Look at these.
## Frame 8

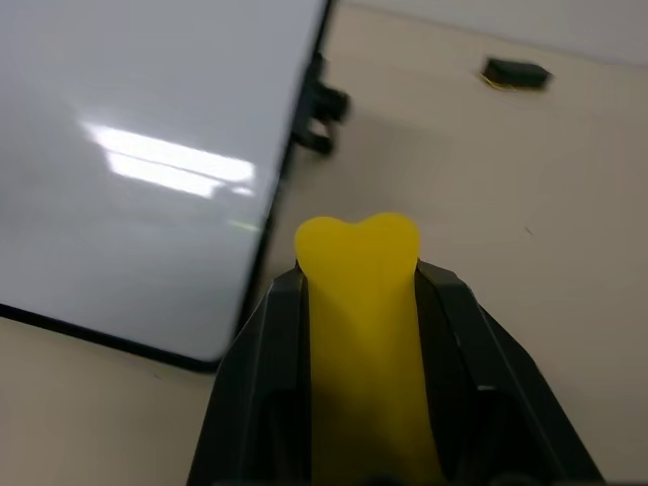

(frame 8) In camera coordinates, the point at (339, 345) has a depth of 9 cm.
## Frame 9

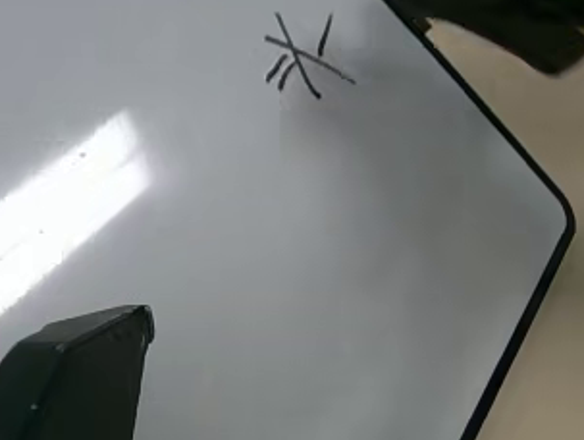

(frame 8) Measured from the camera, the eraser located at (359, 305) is 9 cm away.
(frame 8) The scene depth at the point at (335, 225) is 10 cm.
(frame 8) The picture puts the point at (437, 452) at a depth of 7 cm.
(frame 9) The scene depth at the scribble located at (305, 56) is 27 cm.
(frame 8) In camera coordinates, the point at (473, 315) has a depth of 7 cm.
